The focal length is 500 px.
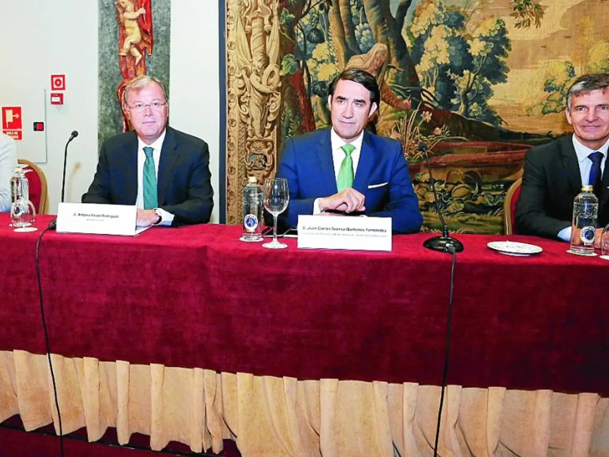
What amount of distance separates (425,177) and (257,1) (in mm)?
1673

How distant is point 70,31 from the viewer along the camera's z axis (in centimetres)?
372

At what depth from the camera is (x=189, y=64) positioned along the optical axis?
3.60 m

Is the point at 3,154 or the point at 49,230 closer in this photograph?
the point at 49,230

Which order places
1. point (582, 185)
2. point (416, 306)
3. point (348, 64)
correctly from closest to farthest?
1. point (416, 306)
2. point (582, 185)
3. point (348, 64)

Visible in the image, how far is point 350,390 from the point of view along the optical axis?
1621mm

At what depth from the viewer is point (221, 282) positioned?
5.12 ft

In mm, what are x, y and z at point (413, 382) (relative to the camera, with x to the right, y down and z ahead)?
(339, 482, 1570)

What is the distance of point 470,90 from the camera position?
3274 mm

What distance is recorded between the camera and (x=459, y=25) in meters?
3.23

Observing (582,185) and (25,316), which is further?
(582,185)

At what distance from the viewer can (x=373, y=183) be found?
2.28m

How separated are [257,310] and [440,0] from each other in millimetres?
2609

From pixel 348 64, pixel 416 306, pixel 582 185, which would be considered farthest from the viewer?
pixel 348 64

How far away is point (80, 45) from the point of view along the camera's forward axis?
372 centimetres

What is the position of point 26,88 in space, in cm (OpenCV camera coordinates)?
(-221, -111, 384)

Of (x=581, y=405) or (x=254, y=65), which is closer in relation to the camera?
(x=581, y=405)

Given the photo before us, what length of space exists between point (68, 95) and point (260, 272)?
10.00ft

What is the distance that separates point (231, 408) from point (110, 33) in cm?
310

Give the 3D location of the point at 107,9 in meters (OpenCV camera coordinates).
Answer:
(-1.47, -1.63, 3.63)

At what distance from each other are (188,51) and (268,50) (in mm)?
619

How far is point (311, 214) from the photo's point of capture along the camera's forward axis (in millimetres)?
2070

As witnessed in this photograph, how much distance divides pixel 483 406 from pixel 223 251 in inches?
38.1
